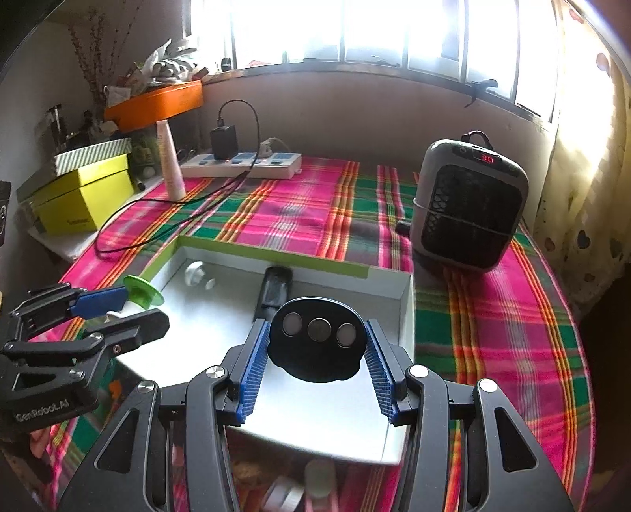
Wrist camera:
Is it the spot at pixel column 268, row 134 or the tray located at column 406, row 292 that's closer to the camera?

From the camera's viewpoint, the closer of the spot at pixel column 268, row 134 and the tray located at column 406, row 292 is the tray located at column 406, row 292.

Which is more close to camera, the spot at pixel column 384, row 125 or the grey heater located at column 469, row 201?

In this photo, of the spot at pixel column 384, row 125 and the grey heater located at column 469, row 201, the one closer to the camera is the grey heater located at column 469, row 201.

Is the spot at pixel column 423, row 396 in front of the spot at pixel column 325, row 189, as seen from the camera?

yes

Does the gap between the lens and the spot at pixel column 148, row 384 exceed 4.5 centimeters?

yes

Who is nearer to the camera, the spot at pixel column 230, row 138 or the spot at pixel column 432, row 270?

Between the spot at pixel column 230, row 138 and the spot at pixel column 432, row 270, the lens is nearest to the spot at pixel column 432, row 270.

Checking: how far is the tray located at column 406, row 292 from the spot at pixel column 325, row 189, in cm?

The distance of the tray located at column 406, row 292 from the spot at pixel column 325, row 189 is about 24 centimeters.

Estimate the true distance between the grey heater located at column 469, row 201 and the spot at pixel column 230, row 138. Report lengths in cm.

The real-world distance between the grey heater located at column 469, row 201 and the spot at pixel column 230, row 138 is approximately 43 centimeters.

